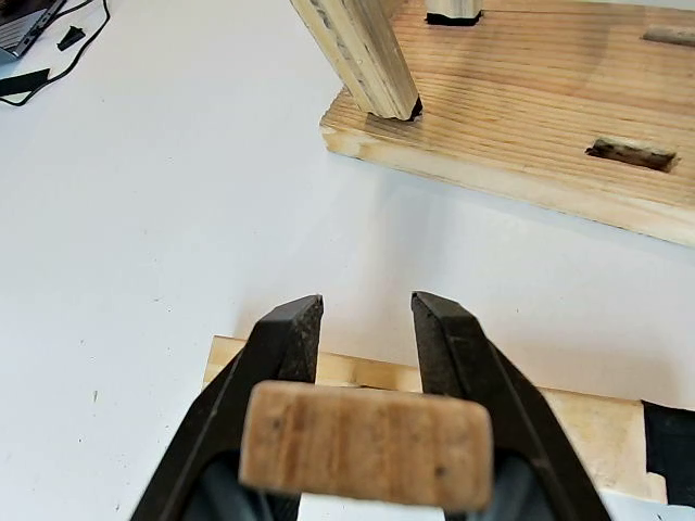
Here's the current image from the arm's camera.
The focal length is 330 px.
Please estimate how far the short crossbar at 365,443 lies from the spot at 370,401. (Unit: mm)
~6 millimeters
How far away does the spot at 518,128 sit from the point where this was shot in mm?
~189 millimeters
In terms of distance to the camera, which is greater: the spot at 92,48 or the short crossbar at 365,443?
The spot at 92,48
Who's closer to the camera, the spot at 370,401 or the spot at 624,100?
The spot at 370,401
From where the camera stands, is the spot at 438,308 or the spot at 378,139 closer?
The spot at 438,308
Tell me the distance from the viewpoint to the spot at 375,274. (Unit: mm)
~204 millimeters
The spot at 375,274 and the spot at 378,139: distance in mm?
~86 millimeters
